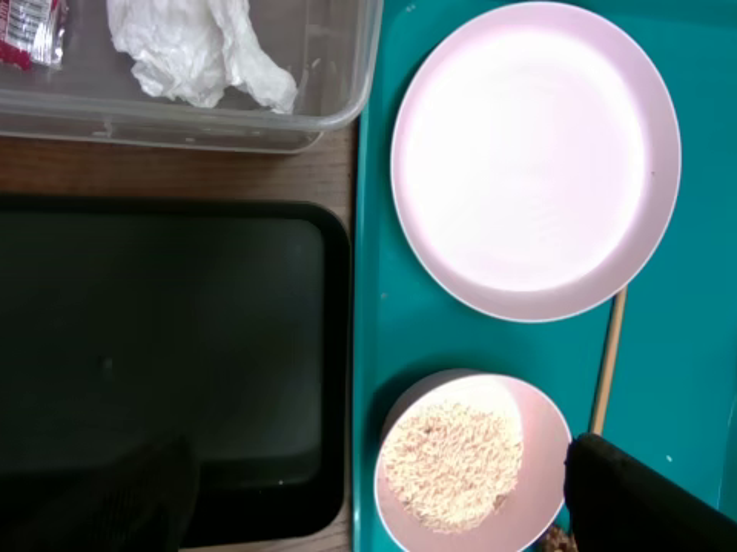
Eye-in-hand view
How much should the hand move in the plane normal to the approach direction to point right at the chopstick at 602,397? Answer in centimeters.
Right: 15.2 cm, down: 15.5 cm.

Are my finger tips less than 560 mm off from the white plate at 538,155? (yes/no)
Yes.

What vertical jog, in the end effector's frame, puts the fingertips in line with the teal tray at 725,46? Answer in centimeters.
Up: 6.6 cm.

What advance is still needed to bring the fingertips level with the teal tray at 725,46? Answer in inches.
11.6 in.

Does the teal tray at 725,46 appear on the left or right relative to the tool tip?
Right.

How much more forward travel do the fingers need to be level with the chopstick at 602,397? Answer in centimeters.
20.3 cm.

